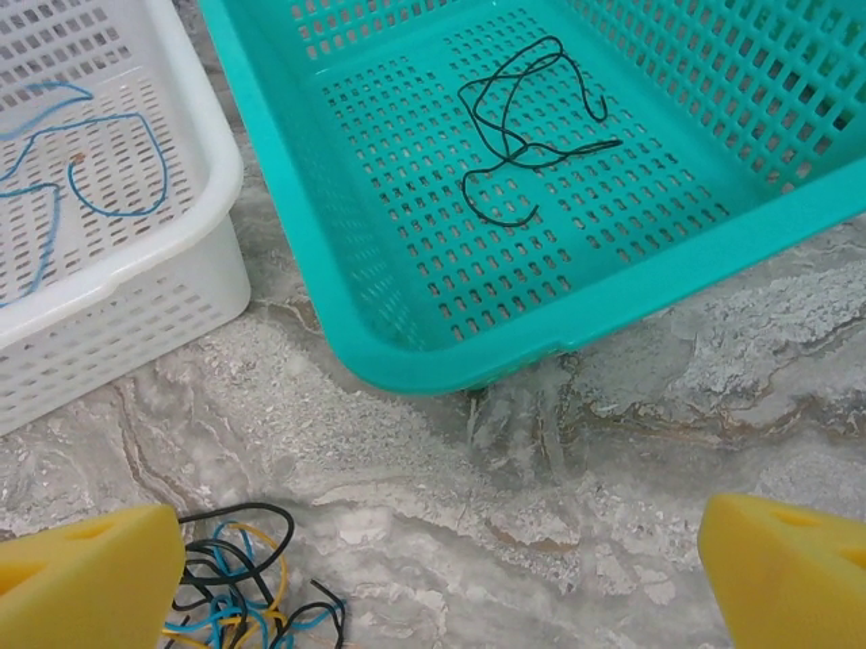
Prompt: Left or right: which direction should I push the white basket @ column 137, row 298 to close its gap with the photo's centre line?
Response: Right

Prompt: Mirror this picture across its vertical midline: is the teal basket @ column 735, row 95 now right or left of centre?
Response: Left

